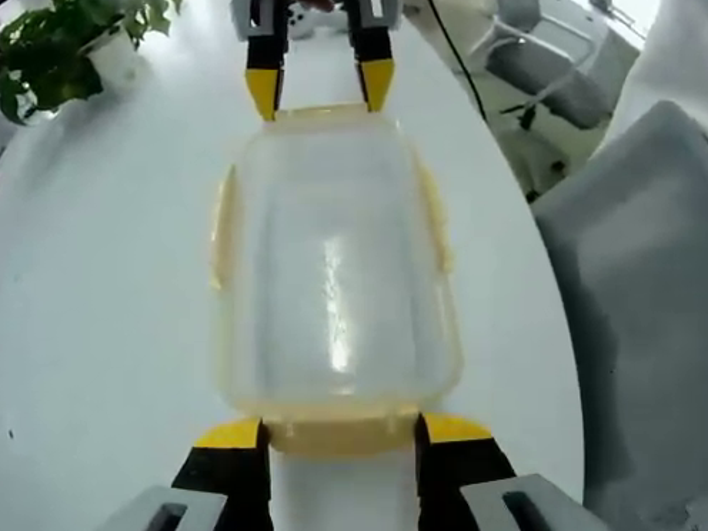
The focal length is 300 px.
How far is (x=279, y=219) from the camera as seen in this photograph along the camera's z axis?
220 mm

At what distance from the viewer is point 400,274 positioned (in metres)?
0.201

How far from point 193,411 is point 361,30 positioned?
0.270 metres

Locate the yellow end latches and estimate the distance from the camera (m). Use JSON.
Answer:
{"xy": [339, 433], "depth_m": 0.107}

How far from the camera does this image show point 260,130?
27.3cm

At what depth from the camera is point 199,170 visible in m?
0.254

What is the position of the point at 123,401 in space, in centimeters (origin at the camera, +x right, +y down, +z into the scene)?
(-17.8, 10.5, 16.7)

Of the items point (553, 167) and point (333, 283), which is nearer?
point (333, 283)

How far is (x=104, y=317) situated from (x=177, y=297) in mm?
83

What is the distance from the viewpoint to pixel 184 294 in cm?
20.4

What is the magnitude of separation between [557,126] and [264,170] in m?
1.850

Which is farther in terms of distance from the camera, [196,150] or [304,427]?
[196,150]

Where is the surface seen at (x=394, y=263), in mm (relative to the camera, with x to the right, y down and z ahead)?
(27, -2, 204)

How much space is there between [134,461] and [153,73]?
560 millimetres

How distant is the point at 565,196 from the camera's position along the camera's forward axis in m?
0.213

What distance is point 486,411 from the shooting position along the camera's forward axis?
17.2cm

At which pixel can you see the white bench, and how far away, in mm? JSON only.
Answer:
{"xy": [89, 290], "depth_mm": 203}

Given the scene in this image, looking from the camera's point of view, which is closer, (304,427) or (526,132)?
(304,427)

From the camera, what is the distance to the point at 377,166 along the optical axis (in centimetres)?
24.2
